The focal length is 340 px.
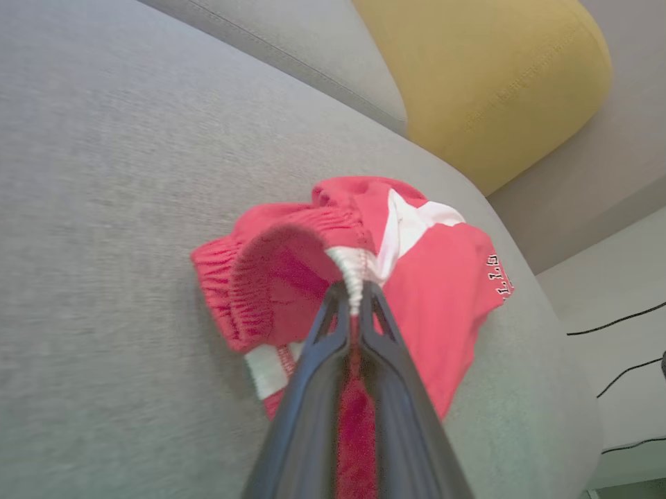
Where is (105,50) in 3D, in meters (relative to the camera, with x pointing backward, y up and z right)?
(-0.196, 0.111, -0.127)

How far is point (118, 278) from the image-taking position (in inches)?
5.16

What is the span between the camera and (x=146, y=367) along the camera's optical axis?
12.1 cm

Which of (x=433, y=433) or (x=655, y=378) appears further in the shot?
(x=655, y=378)

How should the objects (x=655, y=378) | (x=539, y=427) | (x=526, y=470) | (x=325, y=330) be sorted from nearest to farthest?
(x=325, y=330)
(x=526, y=470)
(x=539, y=427)
(x=655, y=378)

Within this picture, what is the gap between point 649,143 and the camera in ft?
2.192

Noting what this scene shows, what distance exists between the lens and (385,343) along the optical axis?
7.9 cm

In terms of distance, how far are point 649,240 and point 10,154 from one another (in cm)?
115.9

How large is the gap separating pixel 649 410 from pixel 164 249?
107.8 centimetres

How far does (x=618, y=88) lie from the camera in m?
0.719

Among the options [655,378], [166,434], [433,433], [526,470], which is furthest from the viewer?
[655,378]

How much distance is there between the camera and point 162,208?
0.158m

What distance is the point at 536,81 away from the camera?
603 mm

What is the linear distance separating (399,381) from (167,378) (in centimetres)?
9.4

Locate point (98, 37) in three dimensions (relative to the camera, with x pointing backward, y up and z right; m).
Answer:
(-0.200, 0.122, -0.134)

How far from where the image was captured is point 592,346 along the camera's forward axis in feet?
2.821

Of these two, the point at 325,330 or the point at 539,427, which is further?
the point at 539,427

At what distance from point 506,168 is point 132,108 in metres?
0.811

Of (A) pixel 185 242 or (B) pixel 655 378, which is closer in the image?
(A) pixel 185 242

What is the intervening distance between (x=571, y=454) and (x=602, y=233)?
29.63 inches

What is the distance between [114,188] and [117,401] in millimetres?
88

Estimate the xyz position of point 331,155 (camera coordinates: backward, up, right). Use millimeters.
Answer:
(-284, 77, -1)

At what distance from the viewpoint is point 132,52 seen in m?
0.210
